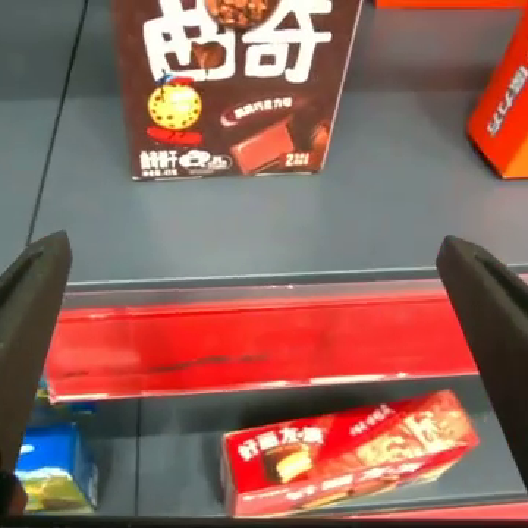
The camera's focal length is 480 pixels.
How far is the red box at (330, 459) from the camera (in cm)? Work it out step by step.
Real size: about 23.8 cm
Opposite edges: (225, 480), (474, 431)
Apparent size = sqrt((474 - 225)^2 + (480 - 431)^2) = 254 px
Depth = focal length * real size / apparent size = 480 * 23.8 / 254 = 45.0 cm
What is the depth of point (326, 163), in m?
0.230
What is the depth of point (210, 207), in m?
0.211
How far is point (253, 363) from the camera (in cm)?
20.5
